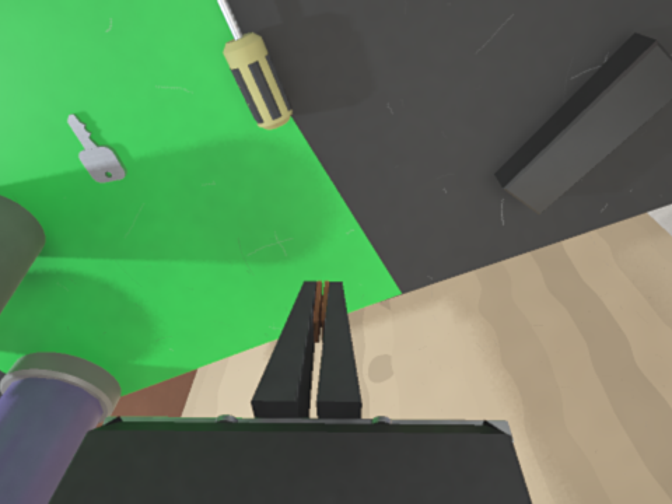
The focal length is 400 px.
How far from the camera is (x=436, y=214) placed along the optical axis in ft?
0.832

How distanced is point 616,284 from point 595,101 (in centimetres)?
49.5

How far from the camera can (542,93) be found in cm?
20.5

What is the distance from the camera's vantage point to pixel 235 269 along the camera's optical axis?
28.7 cm

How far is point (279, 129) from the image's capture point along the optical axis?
22.2 cm

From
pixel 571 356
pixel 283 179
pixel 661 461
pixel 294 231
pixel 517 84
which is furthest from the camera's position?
pixel 571 356

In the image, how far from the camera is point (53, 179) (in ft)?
0.808

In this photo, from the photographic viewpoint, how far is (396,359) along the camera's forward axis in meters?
0.664

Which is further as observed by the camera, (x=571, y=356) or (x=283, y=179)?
(x=571, y=356)

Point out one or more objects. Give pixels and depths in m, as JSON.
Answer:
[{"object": "screwdriver", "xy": [255, 74], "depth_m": 0.185}, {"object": "key", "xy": [97, 154], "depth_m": 0.231}, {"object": "block", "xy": [594, 122], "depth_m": 0.194}]

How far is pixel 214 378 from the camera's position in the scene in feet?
2.781

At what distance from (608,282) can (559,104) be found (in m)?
0.488

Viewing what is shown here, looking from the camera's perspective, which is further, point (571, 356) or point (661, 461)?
point (571, 356)

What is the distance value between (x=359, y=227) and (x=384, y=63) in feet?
0.328

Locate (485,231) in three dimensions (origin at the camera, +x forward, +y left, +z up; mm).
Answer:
(261, -99, 13)

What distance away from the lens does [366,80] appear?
0.671 ft

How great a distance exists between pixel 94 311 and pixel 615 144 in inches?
14.33

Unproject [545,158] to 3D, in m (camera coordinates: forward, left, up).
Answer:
(0.206, -0.110, 0.049)
